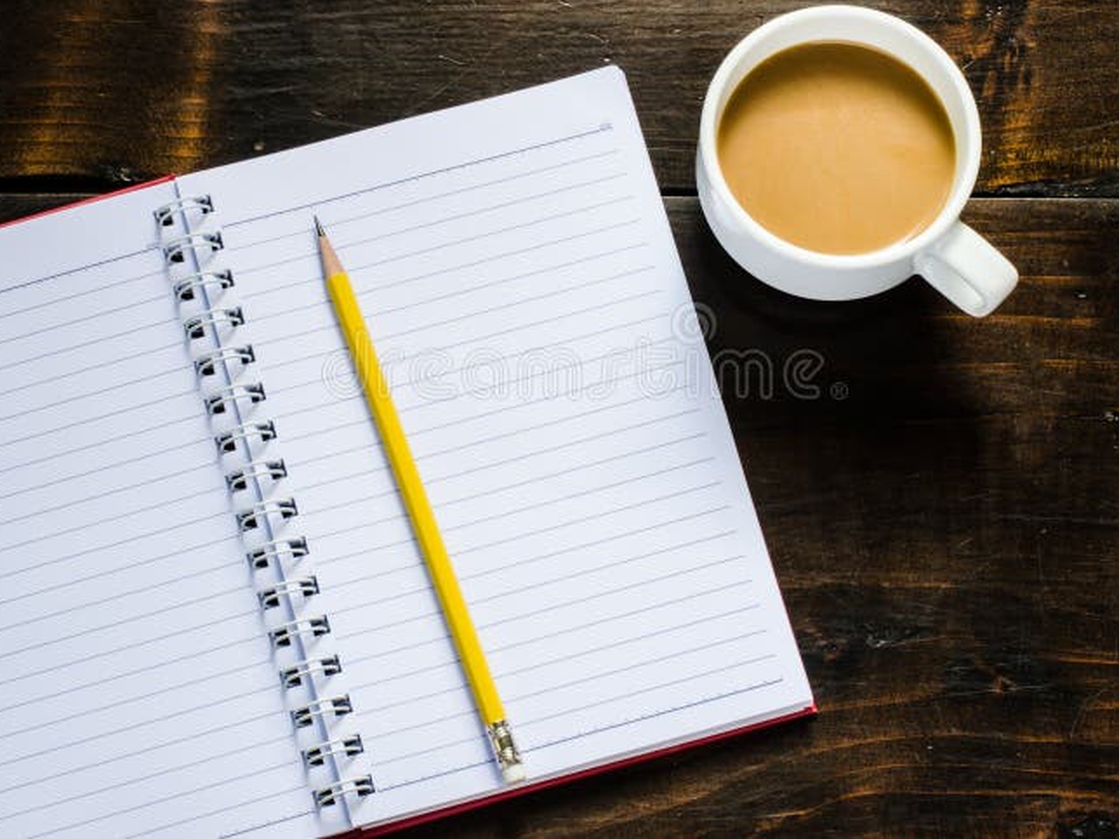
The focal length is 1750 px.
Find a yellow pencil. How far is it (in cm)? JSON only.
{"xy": [419, 511], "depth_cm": 55.3}
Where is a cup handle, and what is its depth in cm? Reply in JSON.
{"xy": [968, 270], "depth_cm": 51.3}
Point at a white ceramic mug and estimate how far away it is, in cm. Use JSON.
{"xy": [899, 259], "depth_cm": 51.5}
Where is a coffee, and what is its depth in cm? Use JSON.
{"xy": [838, 148], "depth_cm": 53.8}
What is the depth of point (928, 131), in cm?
53.8
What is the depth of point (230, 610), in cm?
56.0
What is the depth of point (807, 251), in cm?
52.8
